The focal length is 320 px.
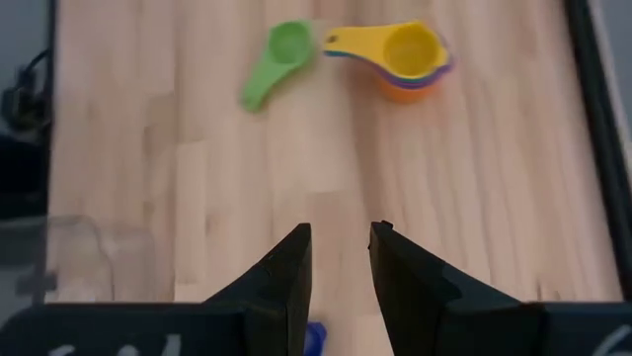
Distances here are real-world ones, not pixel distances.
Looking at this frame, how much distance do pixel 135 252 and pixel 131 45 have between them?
30.7 cm

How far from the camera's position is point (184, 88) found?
45.7 centimetres

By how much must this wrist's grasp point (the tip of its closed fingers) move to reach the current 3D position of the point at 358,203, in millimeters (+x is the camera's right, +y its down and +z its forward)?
(46, 10, 293)

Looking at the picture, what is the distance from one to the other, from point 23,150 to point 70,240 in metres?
0.152

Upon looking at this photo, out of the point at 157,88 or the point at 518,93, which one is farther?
the point at 157,88

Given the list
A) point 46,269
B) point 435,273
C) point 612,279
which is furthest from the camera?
point 46,269

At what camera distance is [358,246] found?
1.294 ft

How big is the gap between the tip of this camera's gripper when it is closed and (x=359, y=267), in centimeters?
29.9

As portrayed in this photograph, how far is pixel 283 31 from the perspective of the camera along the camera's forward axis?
0.419 meters

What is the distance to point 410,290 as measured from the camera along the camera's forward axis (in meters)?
0.072

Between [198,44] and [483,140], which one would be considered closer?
[483,140]

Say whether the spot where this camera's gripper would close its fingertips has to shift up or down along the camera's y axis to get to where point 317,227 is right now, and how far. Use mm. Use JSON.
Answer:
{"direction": "down", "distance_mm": 42}

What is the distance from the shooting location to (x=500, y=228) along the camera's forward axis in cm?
37.6

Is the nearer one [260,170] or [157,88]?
[260,170]

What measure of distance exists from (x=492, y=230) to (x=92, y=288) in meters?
0.523

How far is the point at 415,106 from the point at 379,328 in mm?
278

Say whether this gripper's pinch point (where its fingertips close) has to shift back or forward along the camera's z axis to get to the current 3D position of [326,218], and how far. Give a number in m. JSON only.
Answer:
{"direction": "forward", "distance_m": 0.295}

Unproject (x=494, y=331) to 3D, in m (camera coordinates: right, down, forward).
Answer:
(0.026, 0.021, 0.045)

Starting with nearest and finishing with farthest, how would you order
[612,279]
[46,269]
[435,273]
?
[435,273], [612,279], [46,269]

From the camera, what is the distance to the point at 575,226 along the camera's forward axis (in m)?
0.365

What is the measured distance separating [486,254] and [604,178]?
0.158 m

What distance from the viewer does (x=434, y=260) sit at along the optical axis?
76 mm

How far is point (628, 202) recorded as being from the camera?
35.0 cm

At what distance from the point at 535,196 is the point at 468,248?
10.1 centimetres

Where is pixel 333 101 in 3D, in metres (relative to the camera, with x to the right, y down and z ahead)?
(0.026, -0.105, 0.425)

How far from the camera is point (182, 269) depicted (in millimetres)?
419

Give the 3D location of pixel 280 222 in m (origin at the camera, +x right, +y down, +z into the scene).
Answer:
(-0.042, 0.055, 0.411)
